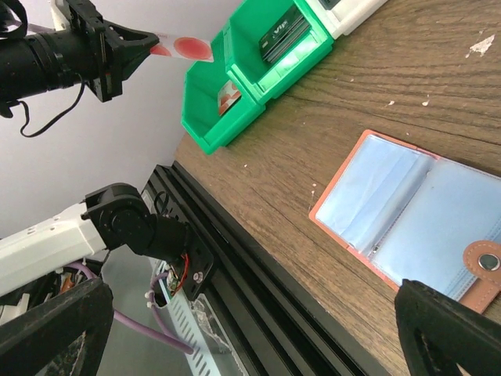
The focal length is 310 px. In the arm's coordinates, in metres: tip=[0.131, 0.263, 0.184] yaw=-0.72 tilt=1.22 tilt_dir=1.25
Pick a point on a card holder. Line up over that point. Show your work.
Card holder: pixel (405, 207)
Spot straight below the gripper: (452, 350)
Error right in the image ≈ 0.004 m
Error up in the image ≈ 0.097 m
Image right, in the arm's axes = (cos(yaw), sin(yaw)) = (cos(-0.72), sin(-0.72)) = (0.752, -0.659)
Image up, in the arm's axes = (-sin(yaw), cos(yaw)) = (0.659, 0.752)
Move = error right · image right + error up · image up = 0.004 · (0.752, -0.659) + 0.097 · (0.659, 0.752) = (0.067, 0.070) m
Target = tip + move = (0.131, 0.263) + (0.067, 0.070) = (0.198, 0.333) m
Length of the move = √(0.067² + 0.070²) = 0.097 m
Lined up to begin with (within 0.02 m)? 0.097 ≥ 0.02, so no
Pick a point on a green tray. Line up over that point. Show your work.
Green tray: pixel (267, 81)
Spot straight below the gripper: (452, 350)
Error right in the image ≈ -0.096 m
Error up in the image ≈ 0.315 m
Image right, in the arm's axes = (cos(yaw), sin(yaw)) = (cos(-0.72), sin(-0.72)) = (0.752, -0.659)
Image up, in the arm's axes = (-sin(yaw), cos(yaw)) = (0.659, 0.752)
Move = error right · image right + error up · image up = -0.096 · (0.752, -0.659) + 0.315 · (0.659, 0.752) = (0.135, 0.300) m
Target = tip + move = (0.131, 0.263) + (0.135, 0.300) = (0.266, 0.563) m
Length of the move = √(0.135² + 0.300²) = 0.329 m
Lined up to begin with (within 0.02 m)? 0.329 ≥ 0.02, so no
